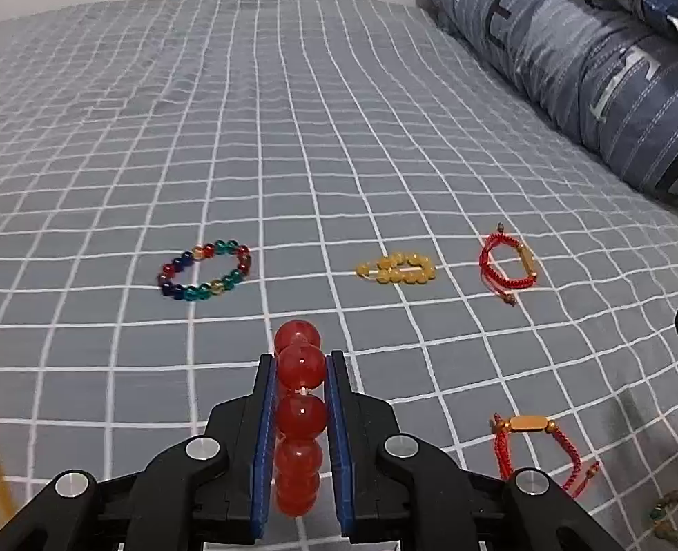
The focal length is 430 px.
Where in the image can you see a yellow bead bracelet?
(395, 269)

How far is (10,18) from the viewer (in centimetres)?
75.4

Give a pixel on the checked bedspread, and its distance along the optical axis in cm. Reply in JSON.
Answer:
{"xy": [233, 105], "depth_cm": 55.1}

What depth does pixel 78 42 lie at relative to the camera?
0.689 metres

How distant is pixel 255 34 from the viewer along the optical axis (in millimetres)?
775

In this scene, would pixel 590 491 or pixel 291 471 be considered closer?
pixel 291 471

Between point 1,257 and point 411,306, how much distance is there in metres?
0.342

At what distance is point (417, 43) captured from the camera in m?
0.851

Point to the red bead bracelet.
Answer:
(298, 415)

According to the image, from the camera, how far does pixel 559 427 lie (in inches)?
9.72

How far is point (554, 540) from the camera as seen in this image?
0.051m

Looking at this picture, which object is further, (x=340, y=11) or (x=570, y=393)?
(x=340, y=11)

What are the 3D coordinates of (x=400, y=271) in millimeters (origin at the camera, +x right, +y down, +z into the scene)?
(47, -3, 325)

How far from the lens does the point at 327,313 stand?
0.291m

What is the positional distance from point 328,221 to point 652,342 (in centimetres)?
32.3

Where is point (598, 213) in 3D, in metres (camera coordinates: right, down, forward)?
(0.320, -0.074, 0.447)

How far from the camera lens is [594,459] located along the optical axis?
0.229m

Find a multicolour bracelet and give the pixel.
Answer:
(205, 269)

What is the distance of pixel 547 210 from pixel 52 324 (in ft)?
1.604

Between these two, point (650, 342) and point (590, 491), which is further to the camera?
point (650, 342)

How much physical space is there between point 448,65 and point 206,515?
3.047 feet
